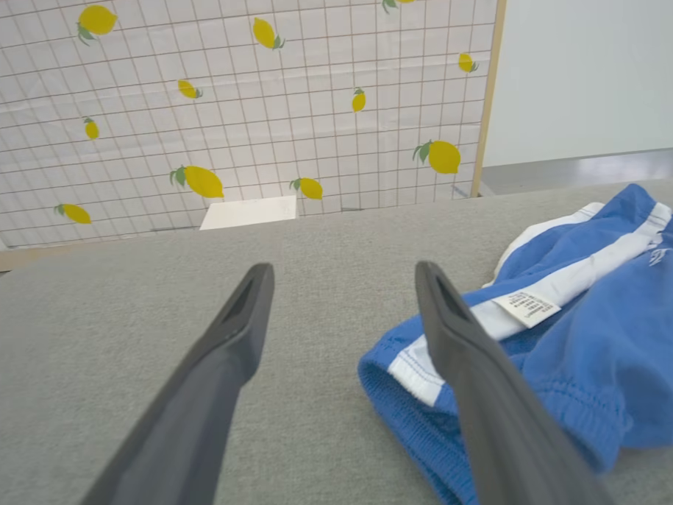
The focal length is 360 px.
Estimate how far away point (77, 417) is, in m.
0.222
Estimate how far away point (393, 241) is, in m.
0.341
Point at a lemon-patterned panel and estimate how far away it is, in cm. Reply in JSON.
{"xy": [213, 107], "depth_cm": 78.1}
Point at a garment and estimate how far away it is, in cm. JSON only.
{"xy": [632, 342], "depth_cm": 17.3}
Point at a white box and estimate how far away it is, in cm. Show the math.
Location: (249, 212)
Endpoints: (204, 217), (296, 207)
Span in the image = sqrt((296 - 204)^2 + (217 - 207)^2) = 93 px
Physical span: about 22.7 cm
Depth = focal length * physical span / span in the image = 360 * 22.7 / 93 = 87.9 cm
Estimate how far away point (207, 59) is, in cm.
72.6
